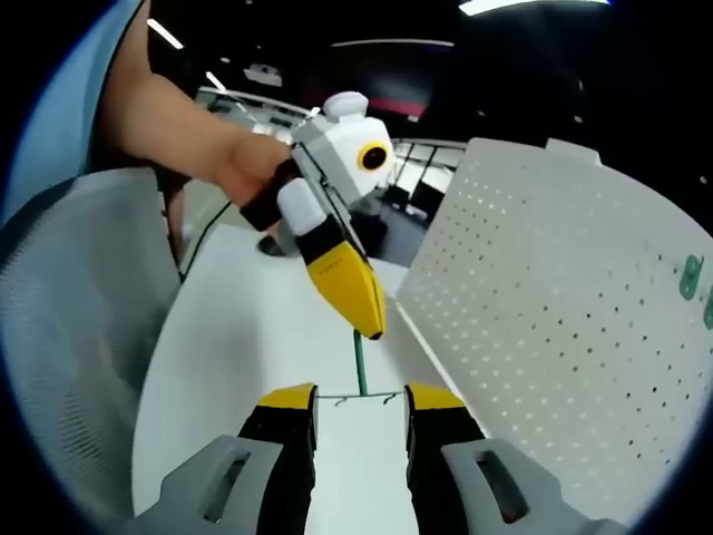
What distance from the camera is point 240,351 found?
0.753ft

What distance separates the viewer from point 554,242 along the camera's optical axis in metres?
0.210

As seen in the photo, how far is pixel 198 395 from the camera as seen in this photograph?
0.522 ft

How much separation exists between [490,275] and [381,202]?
2710mm

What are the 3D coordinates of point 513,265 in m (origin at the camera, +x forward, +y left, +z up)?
(0.261, -0.198, 0.012)

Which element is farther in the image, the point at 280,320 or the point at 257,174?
the point at 280,320

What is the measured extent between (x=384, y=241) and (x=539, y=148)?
2293 millimetres

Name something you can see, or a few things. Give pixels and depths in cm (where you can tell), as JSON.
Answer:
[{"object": "thin green hook rod", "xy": [360, 366]}, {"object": "thin green mounting plate", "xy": [358, 397]}, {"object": "white table", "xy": [245, 357], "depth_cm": 22.7}]

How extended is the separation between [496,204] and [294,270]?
1.226 ft

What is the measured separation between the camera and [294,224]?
12.4 centimetres

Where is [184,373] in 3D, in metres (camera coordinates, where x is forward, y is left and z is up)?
(0.168, 0.172, -0.096)

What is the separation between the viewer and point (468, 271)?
33.1 cm

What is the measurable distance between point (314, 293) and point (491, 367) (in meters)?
0.303

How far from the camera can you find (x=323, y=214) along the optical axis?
0.125 metres

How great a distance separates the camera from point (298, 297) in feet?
1.223

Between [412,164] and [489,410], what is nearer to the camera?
[489,410]

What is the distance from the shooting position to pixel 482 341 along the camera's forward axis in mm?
282

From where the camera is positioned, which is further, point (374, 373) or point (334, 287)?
point (374, 373)
